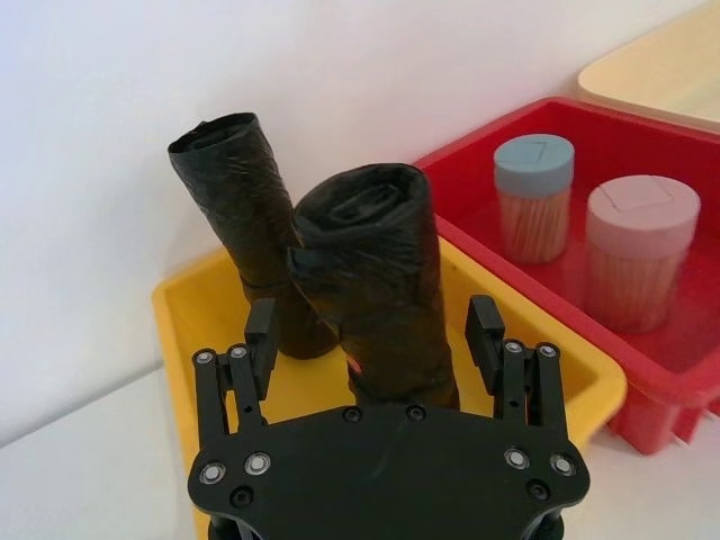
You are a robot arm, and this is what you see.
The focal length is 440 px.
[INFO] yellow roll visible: no
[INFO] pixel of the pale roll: pale roll not visible
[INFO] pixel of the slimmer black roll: (230, 197)
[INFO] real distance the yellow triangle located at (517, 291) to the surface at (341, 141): no yellow triangle in this image
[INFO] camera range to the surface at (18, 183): 26.6cm
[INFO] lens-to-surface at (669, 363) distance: 25.4cm
